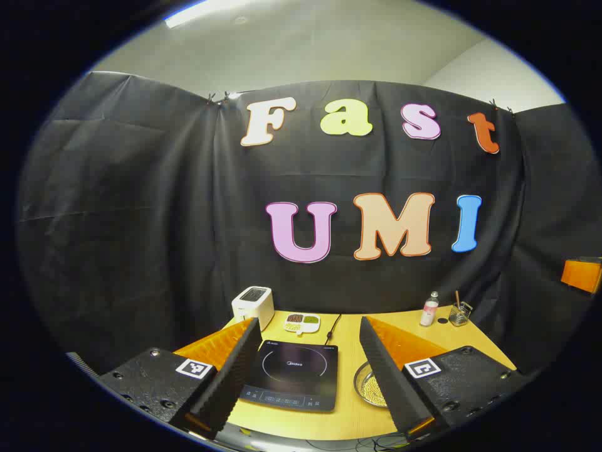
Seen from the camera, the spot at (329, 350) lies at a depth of 54.4 centimeters.
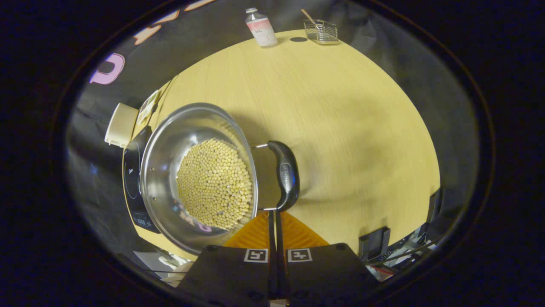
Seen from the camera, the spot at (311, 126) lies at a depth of 20.6 centimeters.
